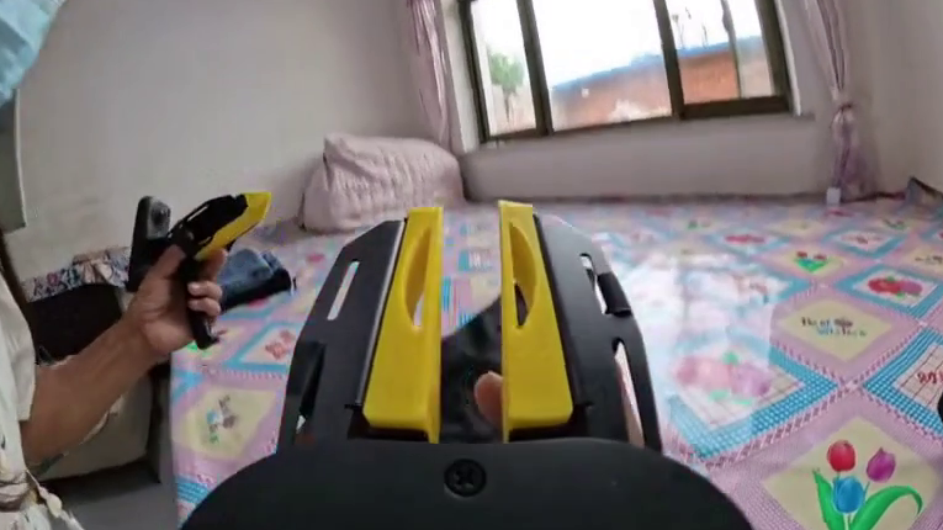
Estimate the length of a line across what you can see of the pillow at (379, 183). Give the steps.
Real size ~ 102.5 cm
Opposite edges: (307, 183), (461, 183)
Size in pixels = 461 - 307 = 154 px
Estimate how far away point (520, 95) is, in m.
2.317
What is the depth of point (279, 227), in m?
2.068
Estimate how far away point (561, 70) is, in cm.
210.4
